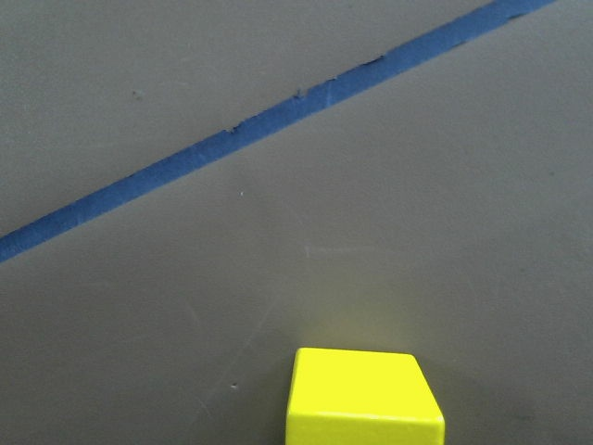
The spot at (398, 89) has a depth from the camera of 17.1 cm.
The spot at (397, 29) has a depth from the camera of 16.9 cm.
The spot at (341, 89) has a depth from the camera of 17.2 cm.
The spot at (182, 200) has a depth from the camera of 18.1 cm.
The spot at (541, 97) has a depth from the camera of 16.8 cm.
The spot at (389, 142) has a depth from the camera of 17.3 cm.
